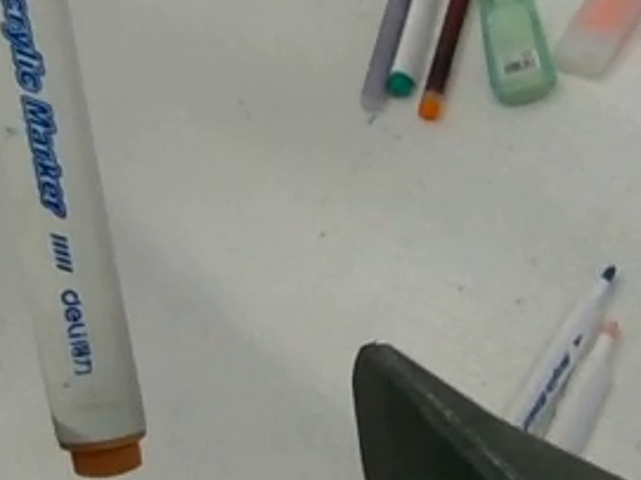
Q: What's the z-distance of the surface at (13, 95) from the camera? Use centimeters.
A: 11.4 centimeters.
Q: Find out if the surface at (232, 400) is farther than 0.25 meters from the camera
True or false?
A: True.
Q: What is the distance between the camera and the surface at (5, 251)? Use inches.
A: 19.8 inches.
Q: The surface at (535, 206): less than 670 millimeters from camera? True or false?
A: True.
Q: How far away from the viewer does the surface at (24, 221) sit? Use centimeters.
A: 11.8 centimeters.
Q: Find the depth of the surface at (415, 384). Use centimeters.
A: 12.6 centimeters.
